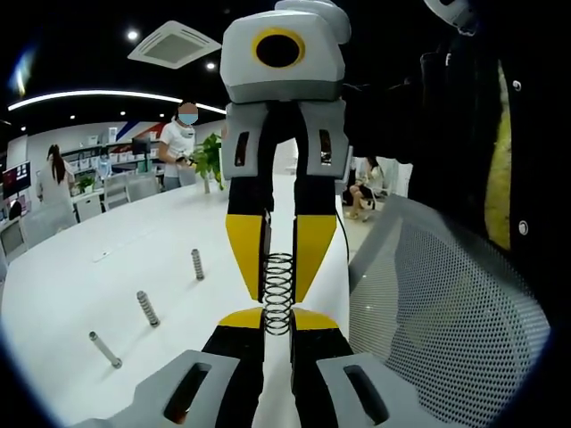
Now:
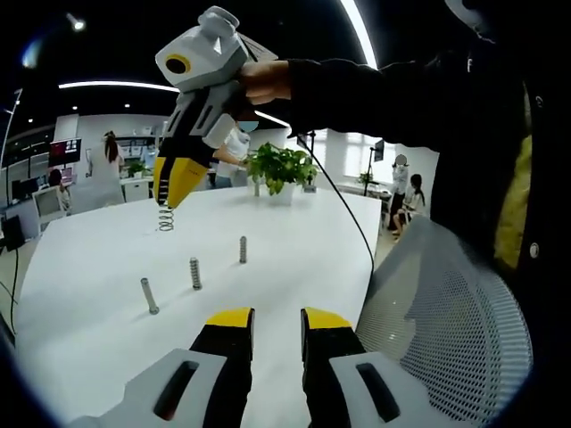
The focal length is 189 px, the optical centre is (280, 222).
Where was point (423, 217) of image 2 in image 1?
[399, 196]
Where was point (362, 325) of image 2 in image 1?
[353, 329]
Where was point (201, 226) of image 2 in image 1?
[150, 240]
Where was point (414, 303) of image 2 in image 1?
[410, 300]
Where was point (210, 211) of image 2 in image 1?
[159, 219]
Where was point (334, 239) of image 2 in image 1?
hidden
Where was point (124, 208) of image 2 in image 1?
[75, 230]
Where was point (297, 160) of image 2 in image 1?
hidden
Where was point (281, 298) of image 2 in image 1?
hidden
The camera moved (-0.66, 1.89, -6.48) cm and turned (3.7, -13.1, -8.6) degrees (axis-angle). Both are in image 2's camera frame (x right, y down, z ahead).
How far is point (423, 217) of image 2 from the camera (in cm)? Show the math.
Same point in image 1: (399, 196)
Lens distortion: too large to triangulate
Depth ≈ 29.0 cm
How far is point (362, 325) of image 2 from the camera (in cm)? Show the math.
Same point in image 1: (353, 329)
Lens distortion: too large to triangulate
Depth ≈ 25.5 cm
